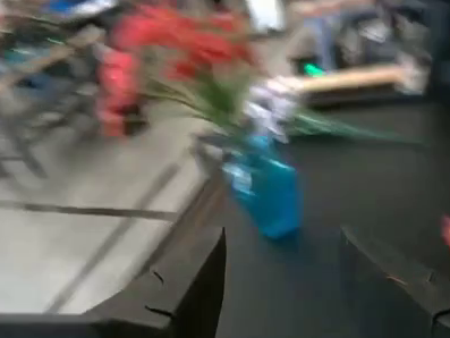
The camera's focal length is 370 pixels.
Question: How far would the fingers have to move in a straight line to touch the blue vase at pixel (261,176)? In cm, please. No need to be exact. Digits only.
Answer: 33

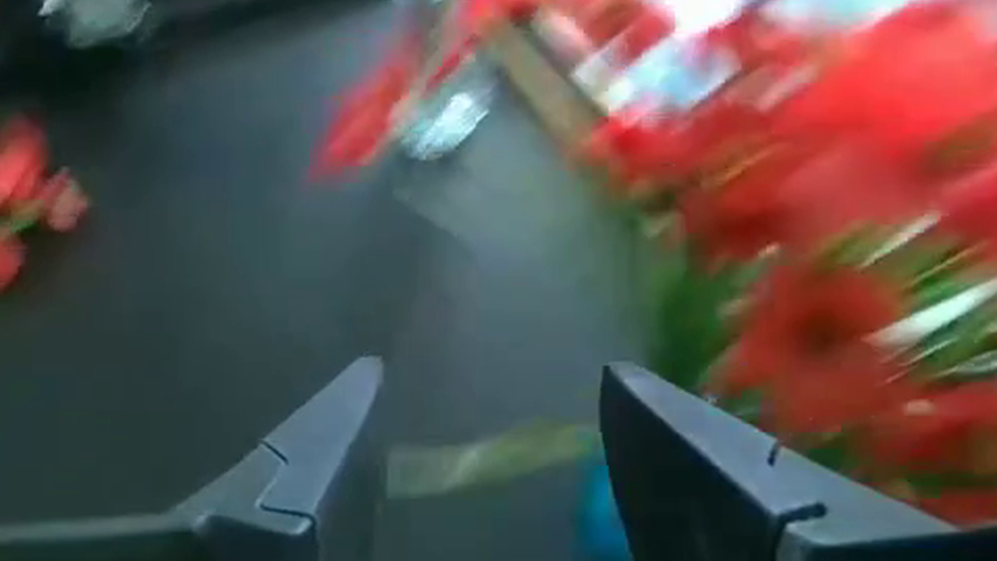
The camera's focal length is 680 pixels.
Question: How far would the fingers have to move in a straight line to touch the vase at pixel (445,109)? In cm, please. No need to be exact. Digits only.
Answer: 38

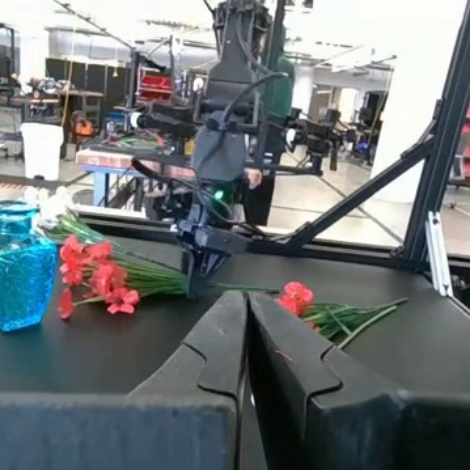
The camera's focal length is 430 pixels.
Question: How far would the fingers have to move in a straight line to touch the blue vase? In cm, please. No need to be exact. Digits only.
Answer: 37

